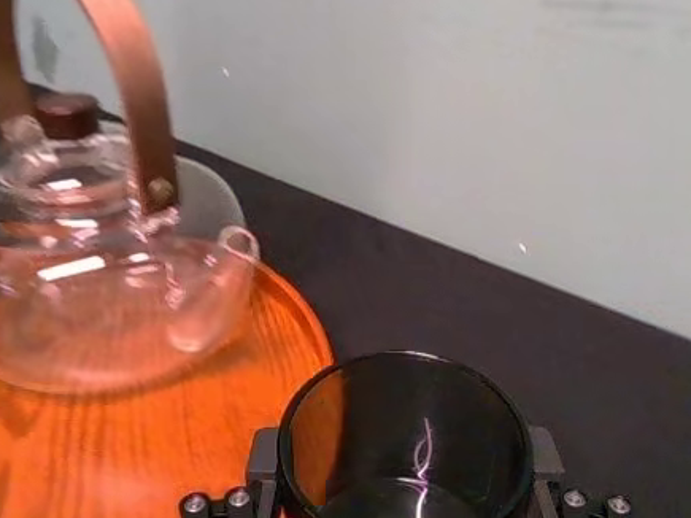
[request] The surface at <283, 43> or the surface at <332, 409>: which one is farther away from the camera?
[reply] the surface at <283, 43>
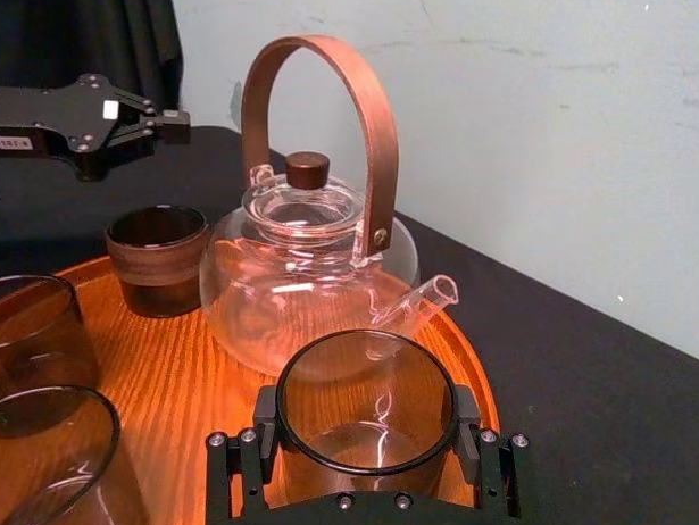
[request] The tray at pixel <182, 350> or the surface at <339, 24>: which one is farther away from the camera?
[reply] the surface at <339, 24>
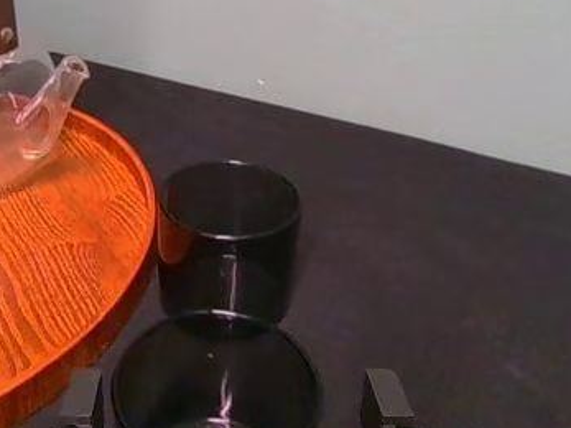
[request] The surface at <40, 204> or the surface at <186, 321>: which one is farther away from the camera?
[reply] the surface at <40, 204>
